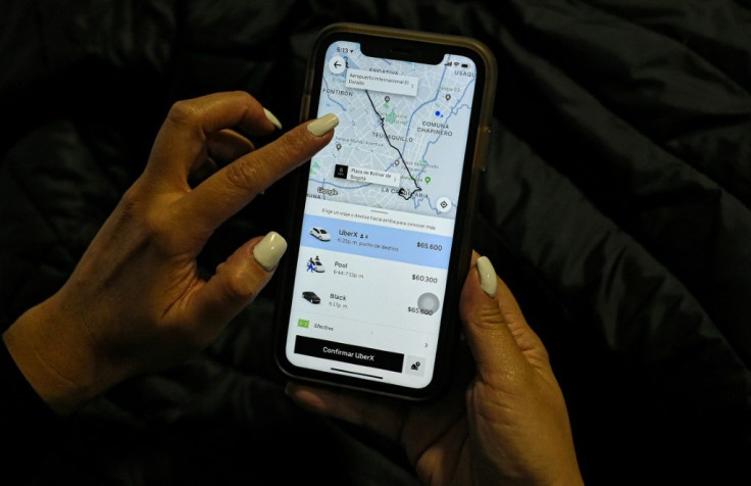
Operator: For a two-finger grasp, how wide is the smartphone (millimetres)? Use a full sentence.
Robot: To fit around the smartphone, the fingers should spread 71 millimeters.
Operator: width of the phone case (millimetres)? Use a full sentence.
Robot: The physical width of the phone case comes out to 69 millimeters.
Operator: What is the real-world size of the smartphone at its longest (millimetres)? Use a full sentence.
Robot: Lengthwise, the smartphone comes in at around 143 millimeters.
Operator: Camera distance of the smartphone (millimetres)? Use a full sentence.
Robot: Along the camera's viewing axis, the smartphone is 403 millimeters out.
